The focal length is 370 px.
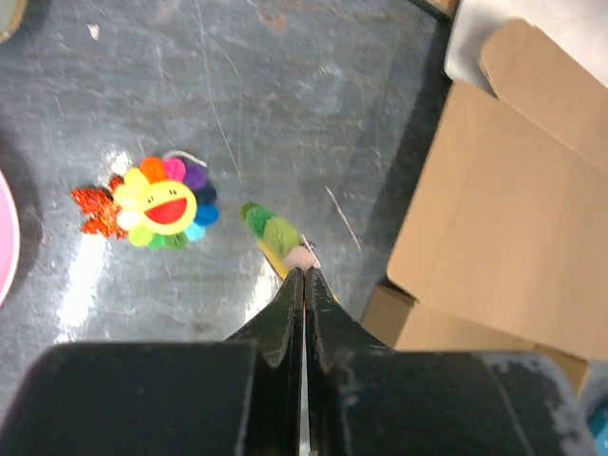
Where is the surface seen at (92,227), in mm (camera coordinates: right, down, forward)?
(-154, -1, 263)

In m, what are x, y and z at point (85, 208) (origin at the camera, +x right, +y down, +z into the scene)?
(-0.156, -0.014, 0.256)

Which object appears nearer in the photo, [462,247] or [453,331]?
[462,247]

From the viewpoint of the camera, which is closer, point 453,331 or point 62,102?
point 62,102

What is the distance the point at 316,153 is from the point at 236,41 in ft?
0.346

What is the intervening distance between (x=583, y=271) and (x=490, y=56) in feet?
0.792

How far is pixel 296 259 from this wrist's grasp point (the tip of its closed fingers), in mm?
10

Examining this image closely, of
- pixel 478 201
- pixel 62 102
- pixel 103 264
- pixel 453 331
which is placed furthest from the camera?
pixel 453 331

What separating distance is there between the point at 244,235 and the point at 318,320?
0.225 metres

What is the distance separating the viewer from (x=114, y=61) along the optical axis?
255mm

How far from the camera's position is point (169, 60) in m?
0.266

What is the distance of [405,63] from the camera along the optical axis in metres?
0.327

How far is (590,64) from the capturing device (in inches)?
14.18

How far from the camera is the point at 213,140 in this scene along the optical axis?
28.6cm

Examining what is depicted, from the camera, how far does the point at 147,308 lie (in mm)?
294

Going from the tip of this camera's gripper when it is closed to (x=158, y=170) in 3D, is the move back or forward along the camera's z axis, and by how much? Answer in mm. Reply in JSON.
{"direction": "forward", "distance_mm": 110}

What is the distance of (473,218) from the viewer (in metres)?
0.310

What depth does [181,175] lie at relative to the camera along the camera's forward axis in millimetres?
266

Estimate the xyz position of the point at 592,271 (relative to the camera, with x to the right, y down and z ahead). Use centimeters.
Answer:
(29.1, 4.3, 37.8)

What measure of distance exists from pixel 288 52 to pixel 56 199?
0.203m

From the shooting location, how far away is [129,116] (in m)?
0.264

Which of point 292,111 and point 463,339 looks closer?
point 292,111

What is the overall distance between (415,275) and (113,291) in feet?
0.766

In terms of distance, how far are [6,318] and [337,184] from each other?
0.886 feet

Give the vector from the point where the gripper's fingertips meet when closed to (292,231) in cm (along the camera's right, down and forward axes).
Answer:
(-0.6, -1.8, 2.4)

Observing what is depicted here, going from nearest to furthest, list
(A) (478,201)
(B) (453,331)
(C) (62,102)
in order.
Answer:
(C) (62,102), (A) (478,201), (B) (453,331)

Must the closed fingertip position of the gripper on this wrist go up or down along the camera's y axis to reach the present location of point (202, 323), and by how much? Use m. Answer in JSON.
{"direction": "down", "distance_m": 0.060}
